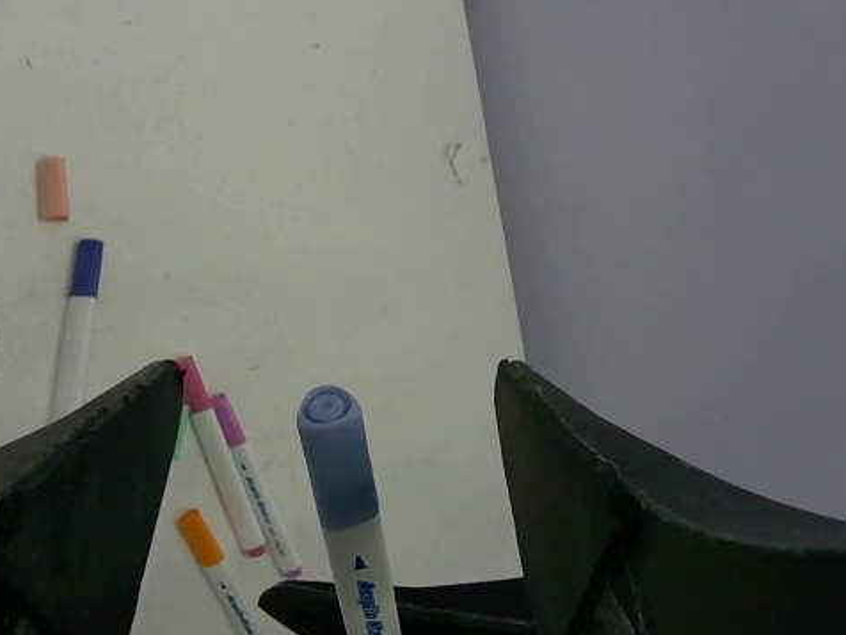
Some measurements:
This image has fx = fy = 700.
the orange cap located at 192,529 or the blue pen cap located at 331,427 closer to end-of-arm tool	the blue pen cap
